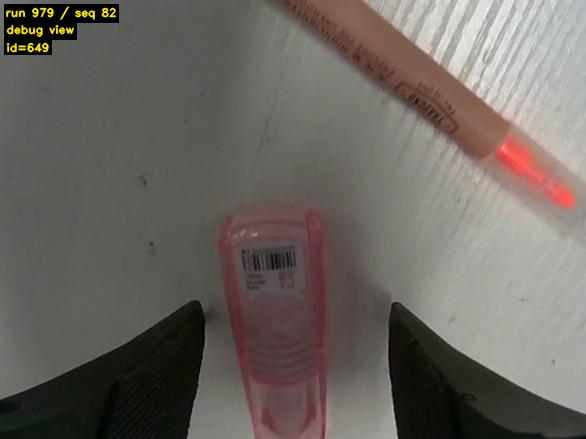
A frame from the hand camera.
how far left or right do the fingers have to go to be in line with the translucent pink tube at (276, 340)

left 0.2 inches

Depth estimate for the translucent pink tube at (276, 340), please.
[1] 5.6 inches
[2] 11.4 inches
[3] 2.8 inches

[1] 5.6 inches

